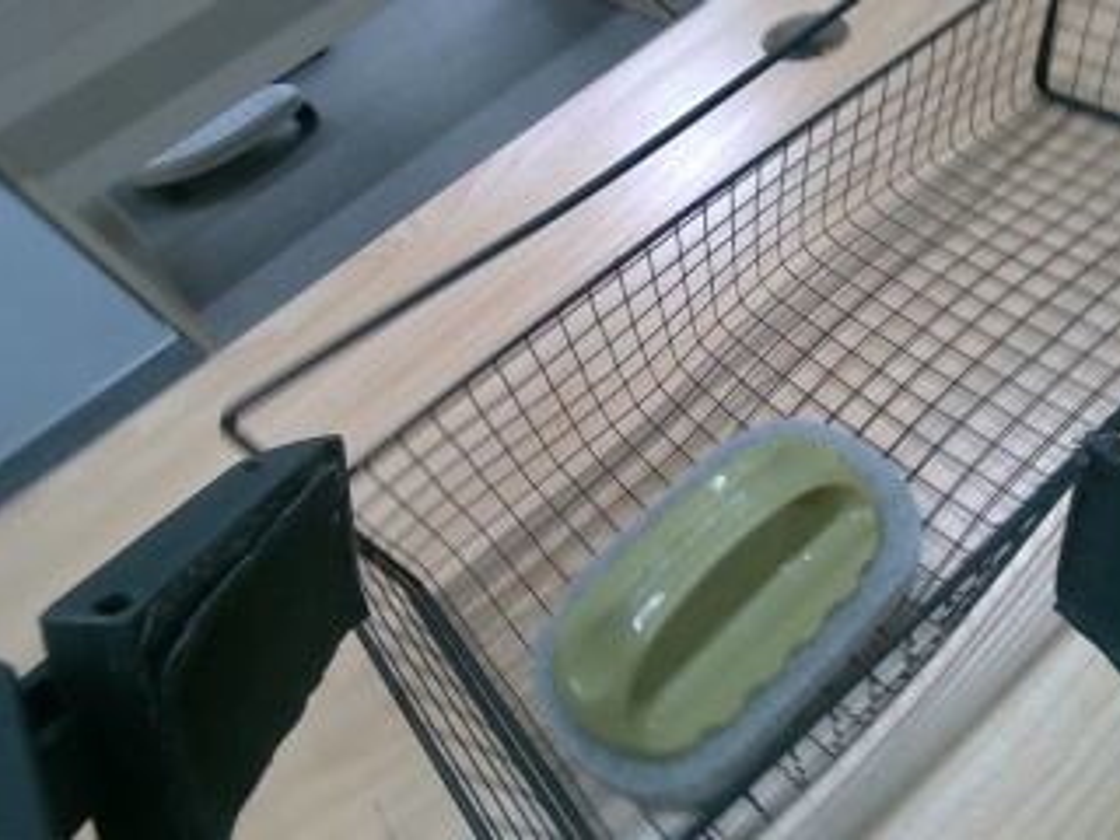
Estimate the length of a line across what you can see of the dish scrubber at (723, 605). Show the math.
True size ~ 13.4 cm
Edge pixels: (582, 765), (863, 448)
Size in the image = sqrt((863 - 582)**2 + (765 - 448)**2) = 424 px
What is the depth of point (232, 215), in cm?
157.7
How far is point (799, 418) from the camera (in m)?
0.272
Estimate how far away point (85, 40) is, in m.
1.039
